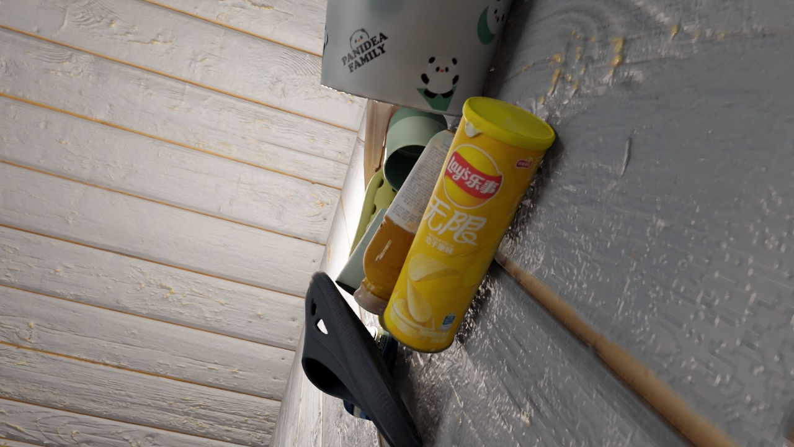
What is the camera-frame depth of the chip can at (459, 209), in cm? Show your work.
Edge pixels: (517, 107), (399, 343)
True size across the line of sight ≈ 21.7 cm
Size in pixels = √((517 − 399)² + (343 − 107)²) = 264 px
Focal length ≈ 570 px
Distance from the camera = focal length × true size / size in pixels = 570 × 21.7 / 264 = 46.9 cm
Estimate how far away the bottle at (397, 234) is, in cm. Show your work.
Edge pixels: (439, 132), (367, 311)
True size across the line of sight ≈ 18.7 cm
Size in pixels = √((439 − 367)² + (311 − 132)²) = 193 px
Distance from the camera = focal length × true size / size in pixels = 570 × 18.7 / 193 = 55.2 cm
